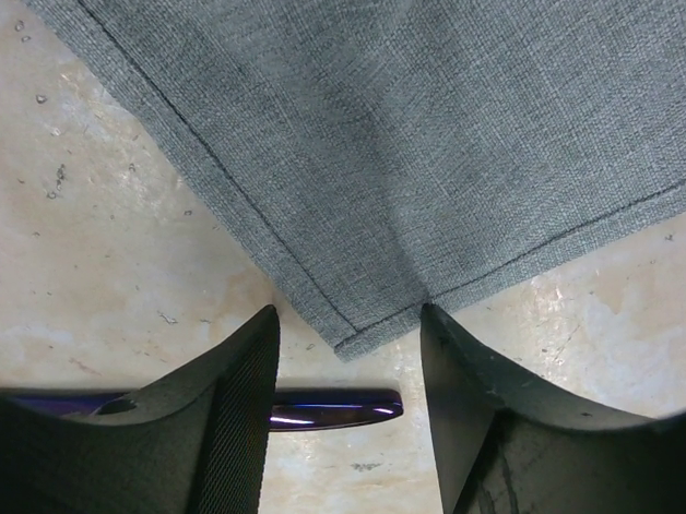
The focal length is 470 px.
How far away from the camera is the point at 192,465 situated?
66 millimetres

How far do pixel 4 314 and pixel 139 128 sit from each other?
0.081 meters

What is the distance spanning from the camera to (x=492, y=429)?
72mm

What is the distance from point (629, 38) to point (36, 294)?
7.03 inches

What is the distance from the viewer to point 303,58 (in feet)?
0.364

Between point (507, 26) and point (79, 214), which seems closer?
point (507, 26)

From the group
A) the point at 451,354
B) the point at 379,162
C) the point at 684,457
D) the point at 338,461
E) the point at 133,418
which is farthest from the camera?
the point at 338,461

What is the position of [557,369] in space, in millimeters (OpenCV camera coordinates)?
(79, 41, 171)

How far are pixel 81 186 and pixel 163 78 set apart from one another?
39 mm

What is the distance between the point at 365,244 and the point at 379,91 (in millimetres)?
45

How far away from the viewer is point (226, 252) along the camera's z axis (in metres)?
0.140

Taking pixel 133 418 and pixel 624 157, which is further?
pixel 624 157

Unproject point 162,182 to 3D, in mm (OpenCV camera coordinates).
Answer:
(-49, -20, 127)

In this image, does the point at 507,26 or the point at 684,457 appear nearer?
the point at 684,457

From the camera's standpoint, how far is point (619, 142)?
12.4cm

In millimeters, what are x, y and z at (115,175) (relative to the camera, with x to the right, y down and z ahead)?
(-60, -22, 126)

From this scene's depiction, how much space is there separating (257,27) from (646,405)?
0.639 ft

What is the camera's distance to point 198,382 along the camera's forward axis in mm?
85

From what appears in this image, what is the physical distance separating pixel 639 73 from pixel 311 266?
3.95 inches

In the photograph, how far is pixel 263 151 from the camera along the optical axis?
0.123 metres

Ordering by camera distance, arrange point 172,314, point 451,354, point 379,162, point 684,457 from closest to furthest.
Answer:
1. point 684,457
2. point 451,354
3. point 379,162
4. point 172,314

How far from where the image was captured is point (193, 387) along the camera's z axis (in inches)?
3.25

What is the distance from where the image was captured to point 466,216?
0.136m
